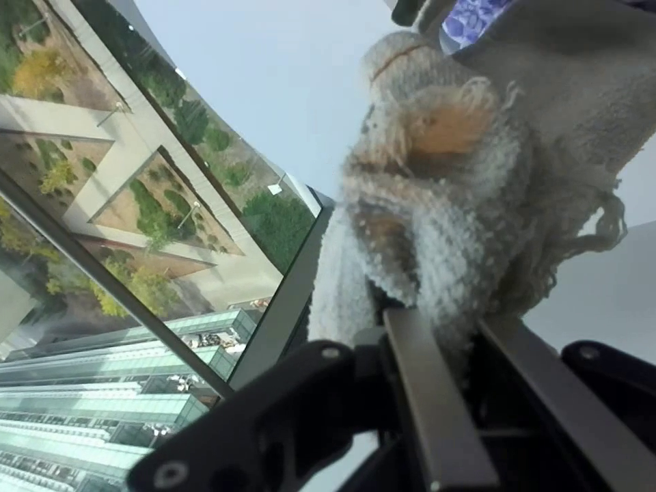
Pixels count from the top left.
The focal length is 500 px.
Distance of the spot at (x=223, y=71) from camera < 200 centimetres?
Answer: Yes.
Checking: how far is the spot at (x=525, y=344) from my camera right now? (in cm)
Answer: The spot at (x=525, y=344) sits about 12.1 centimetres away.
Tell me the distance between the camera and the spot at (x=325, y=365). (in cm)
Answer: I'd estimate 11.3 centimetres.
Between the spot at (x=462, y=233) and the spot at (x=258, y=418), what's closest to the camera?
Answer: Pretty sure it's the spot at (x=258, y=418).
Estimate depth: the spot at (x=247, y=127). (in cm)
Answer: 89.2 centimetres.
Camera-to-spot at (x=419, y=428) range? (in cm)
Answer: Close to 8.6 centimetres.
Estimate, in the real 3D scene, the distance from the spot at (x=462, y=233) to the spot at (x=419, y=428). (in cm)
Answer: That's roughly 6.3 centimetres.
